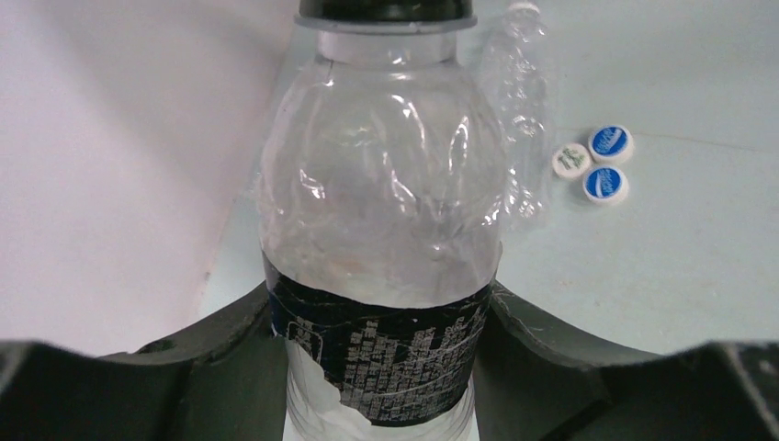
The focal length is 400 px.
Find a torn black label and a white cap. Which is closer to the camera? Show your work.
Torn black label: at (393, 354), depth: about 8.0 cm
White cap: at (604, 184), depth: about 29.9 cm
Compare the depths: 8.0 < 29.9
Closer: torn black label
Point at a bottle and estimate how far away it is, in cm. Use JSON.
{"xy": [382, 183], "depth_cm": 6.9}
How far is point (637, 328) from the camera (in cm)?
28.0
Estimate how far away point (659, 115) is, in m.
0.298
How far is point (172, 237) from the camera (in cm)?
61.0
